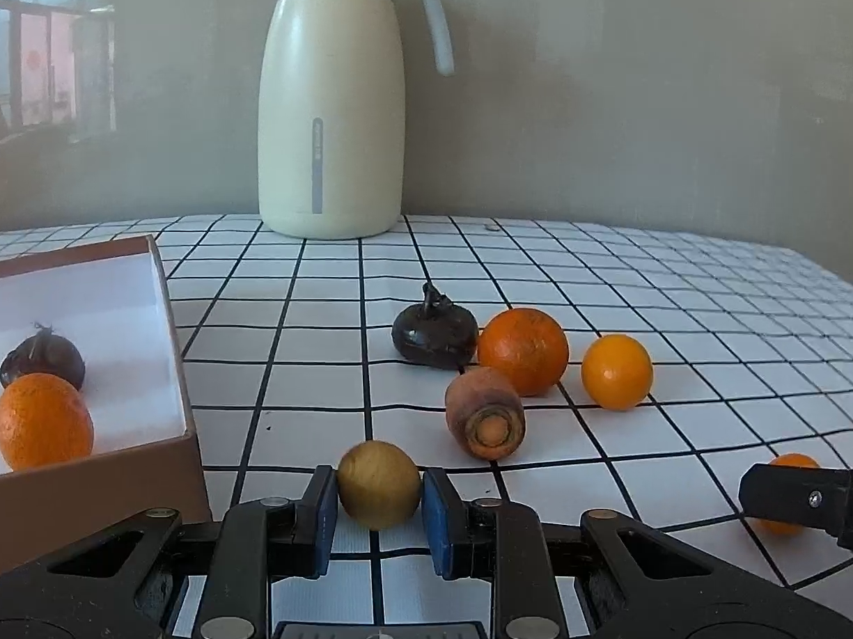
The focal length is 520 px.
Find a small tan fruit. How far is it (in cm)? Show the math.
Position in the image: (379, 493)
Endpoints: (366, 441), (392, 527)
Size in pixels = √((392 − 366)² + (527 − 441)²) = 90 px
Physical size ≈ 2.6 cm
Depth = focal length × physical size / size in pixels = 520 × 2.6 / 90 = 15.0 cm
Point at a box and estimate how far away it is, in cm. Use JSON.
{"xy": [32, 487], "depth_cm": 11.0}
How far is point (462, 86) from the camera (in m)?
0.490
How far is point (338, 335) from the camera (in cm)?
28.5
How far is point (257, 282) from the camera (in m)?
0.349
